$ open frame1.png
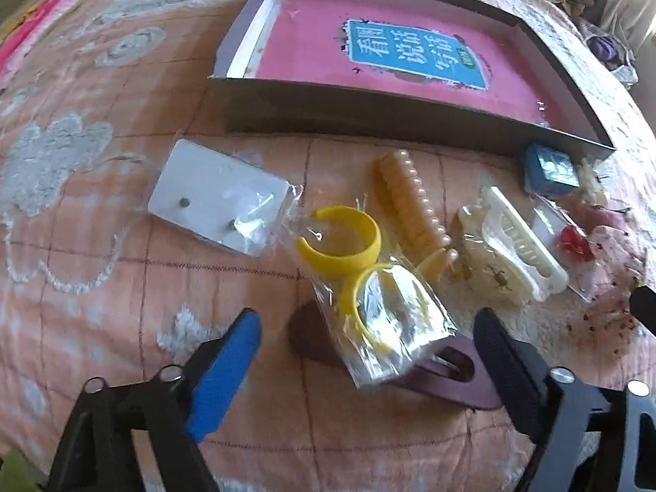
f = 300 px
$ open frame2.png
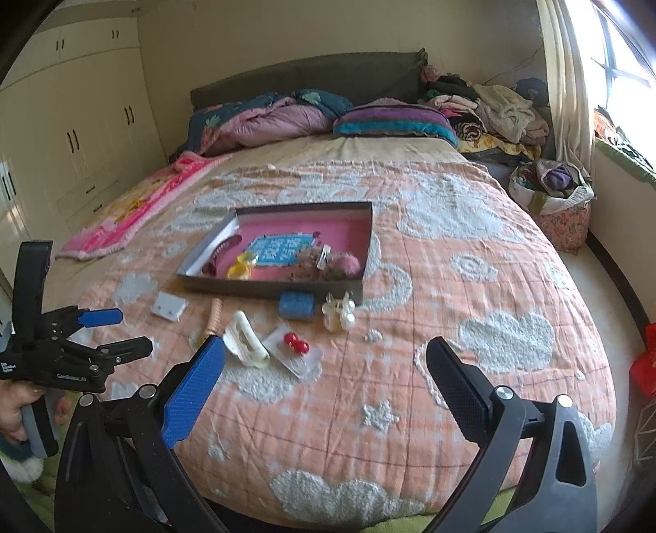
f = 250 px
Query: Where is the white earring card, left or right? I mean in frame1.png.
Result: left
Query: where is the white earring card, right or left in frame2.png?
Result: left
